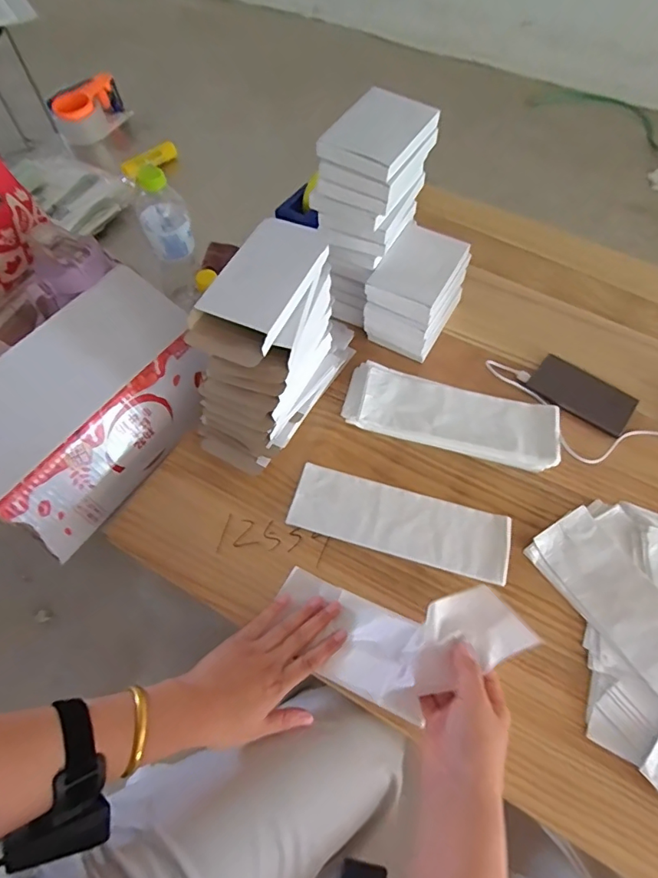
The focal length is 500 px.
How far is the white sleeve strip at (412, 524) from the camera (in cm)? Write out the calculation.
Opposite edges: (294, 494), (509, 553)
Actual size ≈ 26.0 cm
Apparent size = √((509 − 294)² + (553 − 494)²) = 223 px
Depth = focal length × actual size ÷ apparent size = 500 × 26.0 ÷ 223 = 58.3 cm
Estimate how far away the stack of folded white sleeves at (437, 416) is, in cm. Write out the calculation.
Opposite edges: (347, 391), (560, 444)
Actual size ≈ 28.2 cm
Apparent size = √((560 − 347)² + (444 − 391)²) = 219 px
Depth = focal length × actual size ÷ apparent size = 500 × 28.2 ÷ 219 = 64.4 cm
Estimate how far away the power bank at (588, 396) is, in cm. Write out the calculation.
Opposite edges: (533, 371), (628, 422)
Actual size ≈ 14.1 cm
Apparent size = √((628 − 533)² + (422 − 371)²) = 108 px
Depth = focal length × actual size ÷ apparent size = 500 × 14.1 ÷ 108 = 65.3 cm
